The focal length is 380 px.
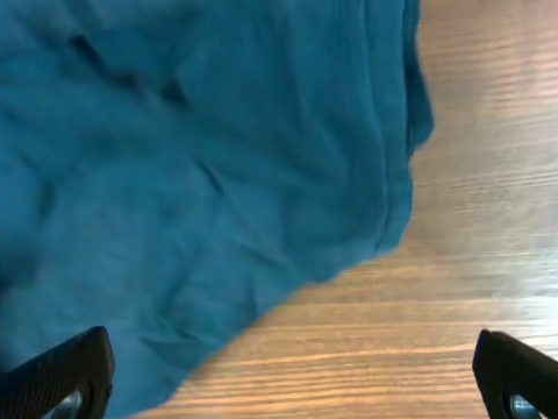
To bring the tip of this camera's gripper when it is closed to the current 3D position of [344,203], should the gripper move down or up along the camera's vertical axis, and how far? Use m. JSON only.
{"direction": "up", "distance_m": 0.038}

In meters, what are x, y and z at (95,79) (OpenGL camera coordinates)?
(-0.096, 0.069, -0.204)

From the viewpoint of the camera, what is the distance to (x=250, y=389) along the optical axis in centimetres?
23.4

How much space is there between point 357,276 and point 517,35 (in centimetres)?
13.5

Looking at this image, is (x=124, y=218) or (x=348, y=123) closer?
(x=348, y=123)

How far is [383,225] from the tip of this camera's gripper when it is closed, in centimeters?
10.9

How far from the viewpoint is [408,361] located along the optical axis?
0.676 ft

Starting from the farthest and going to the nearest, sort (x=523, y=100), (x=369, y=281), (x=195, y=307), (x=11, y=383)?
(x=195, y=307), (x=369, y=281), (x=523, y=100), (x=11, y=383)

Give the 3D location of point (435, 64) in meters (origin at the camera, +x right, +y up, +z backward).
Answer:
(0.072, 0.066, -0.167)

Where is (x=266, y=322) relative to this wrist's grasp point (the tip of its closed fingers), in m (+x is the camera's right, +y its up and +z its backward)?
(-0.012, -0.031, -0.125)

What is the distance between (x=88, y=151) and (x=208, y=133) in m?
0.07

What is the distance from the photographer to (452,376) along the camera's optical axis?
0.20 metres

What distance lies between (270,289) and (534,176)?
145 mm

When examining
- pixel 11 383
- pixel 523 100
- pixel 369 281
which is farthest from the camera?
pixel 369 281

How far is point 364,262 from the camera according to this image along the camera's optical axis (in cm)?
19.8

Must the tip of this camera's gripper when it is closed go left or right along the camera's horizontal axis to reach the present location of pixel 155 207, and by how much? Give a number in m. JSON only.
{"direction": "left", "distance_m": 0.074}

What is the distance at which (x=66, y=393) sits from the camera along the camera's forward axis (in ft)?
0.26

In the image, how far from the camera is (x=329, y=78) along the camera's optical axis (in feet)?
0.58

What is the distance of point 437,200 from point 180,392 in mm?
198

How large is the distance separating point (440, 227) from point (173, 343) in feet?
0.56

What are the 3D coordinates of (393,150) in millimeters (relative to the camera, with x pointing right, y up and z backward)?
(55, 28, -178)

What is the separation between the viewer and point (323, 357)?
217mm

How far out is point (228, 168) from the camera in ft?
0.66

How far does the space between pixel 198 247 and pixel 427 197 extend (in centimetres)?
12.5

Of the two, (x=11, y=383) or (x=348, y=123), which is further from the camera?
(x=348, y=123)

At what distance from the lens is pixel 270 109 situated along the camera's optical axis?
18.8 centimetres

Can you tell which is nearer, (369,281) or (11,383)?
(11,383)
